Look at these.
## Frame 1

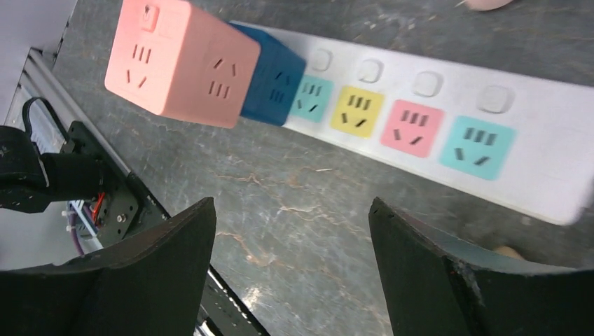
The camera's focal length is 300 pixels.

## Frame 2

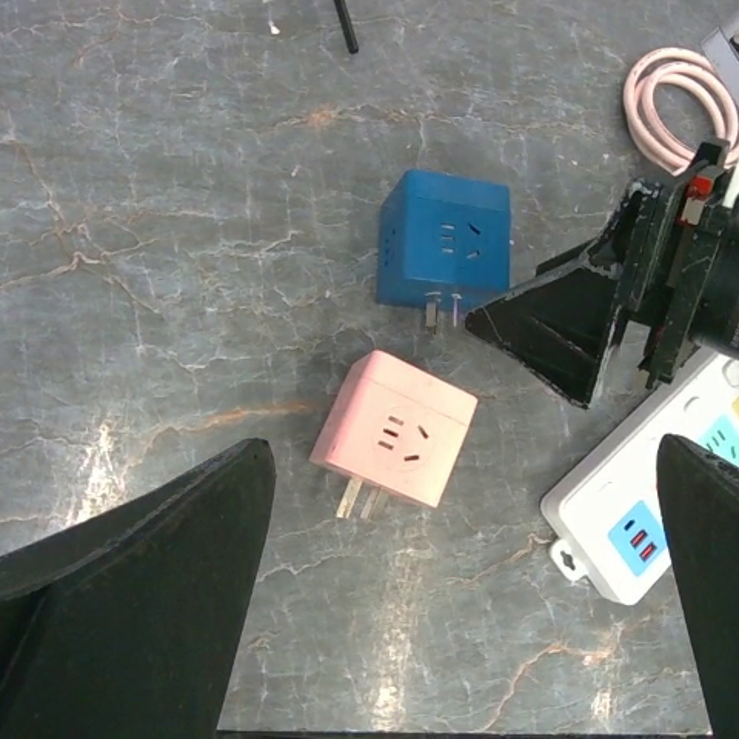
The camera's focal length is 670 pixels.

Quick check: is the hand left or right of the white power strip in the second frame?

left

